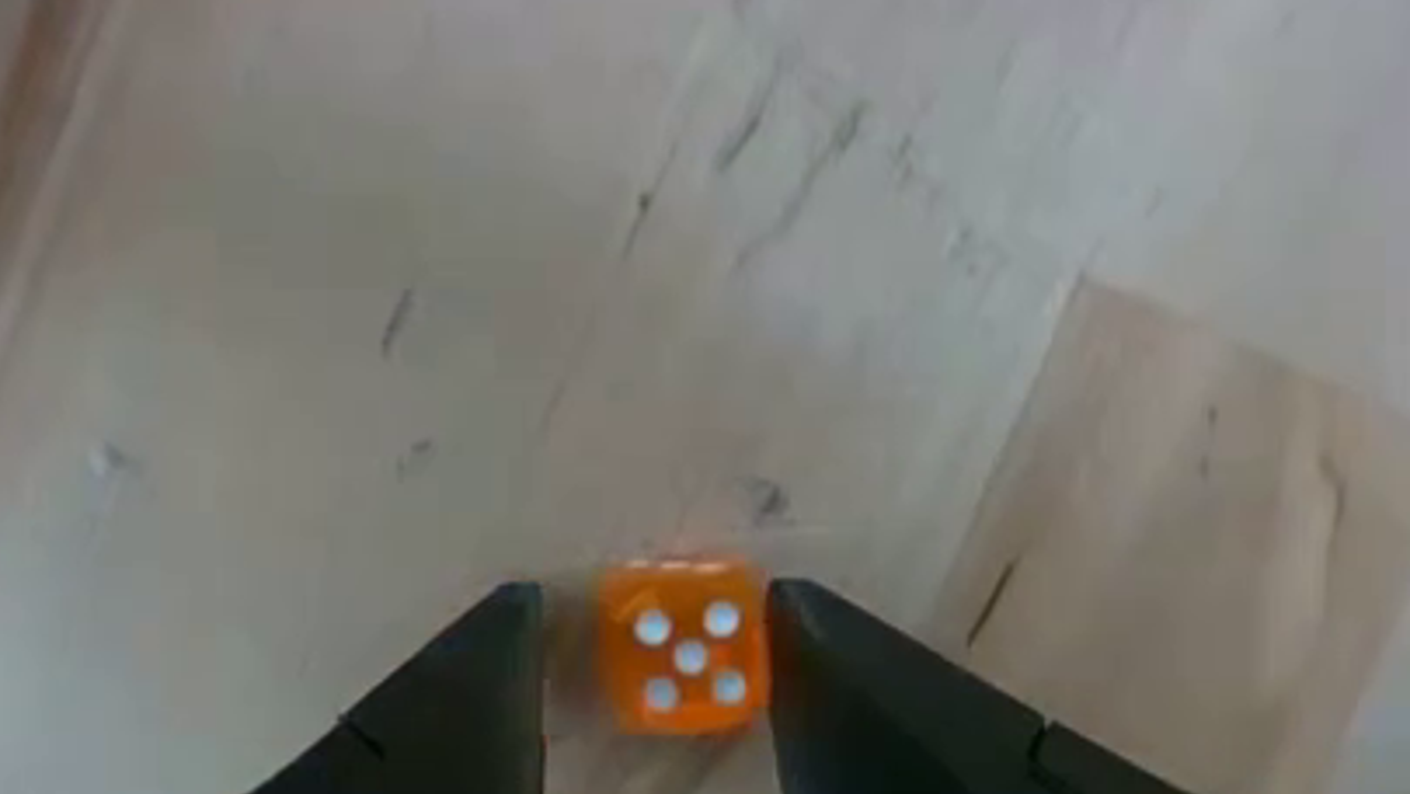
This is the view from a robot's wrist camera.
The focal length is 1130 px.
Input: What's the grasp width for the orange die? Use millimeters.
Output: 15 mm
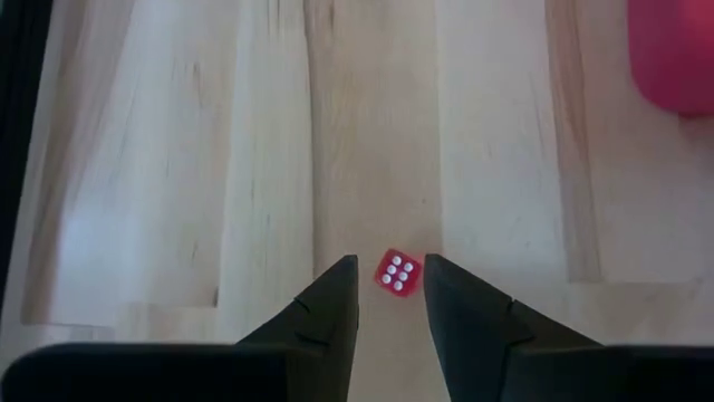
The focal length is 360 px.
Input: What's the grasp width for the tiny red die? Use millimeters.
Output: 15 mm
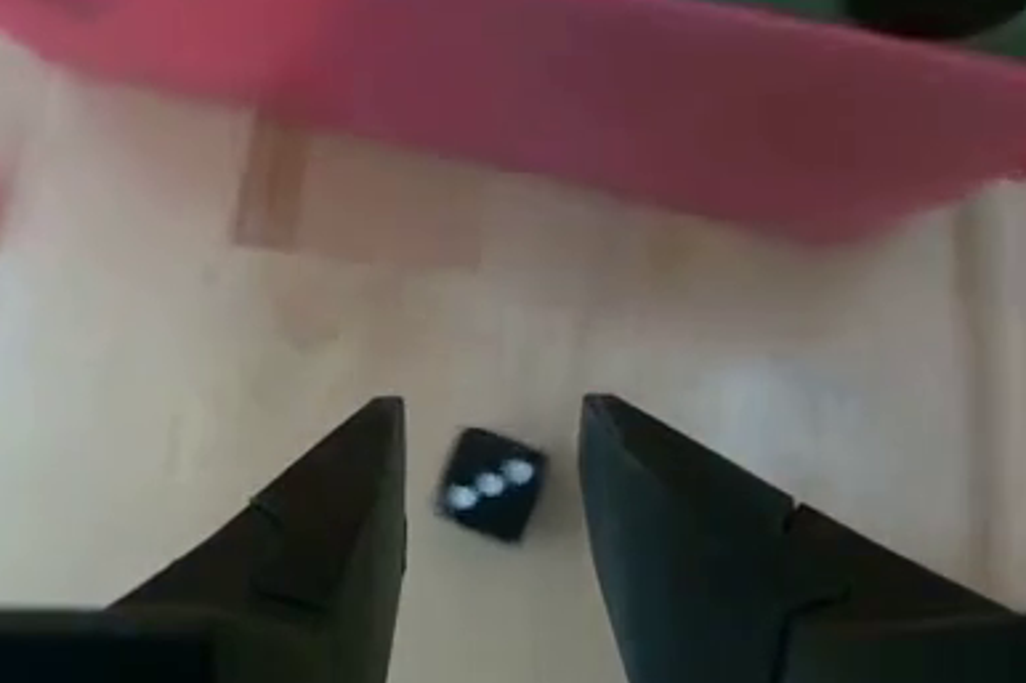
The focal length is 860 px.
Input: What's the grasp width for the tiny dark blue cube? Use millimeters.
Output: 13 mm
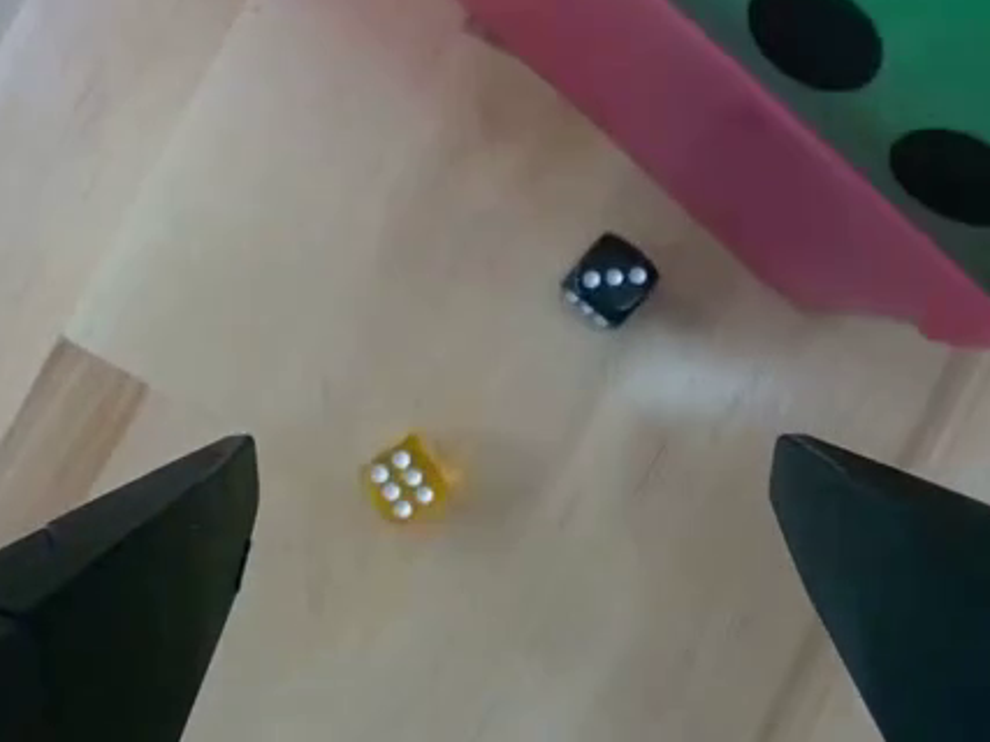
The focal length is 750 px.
Input: What's the grasp width for the small yellow die near (406, 478)? Use millimeters.
Output: 14 mm
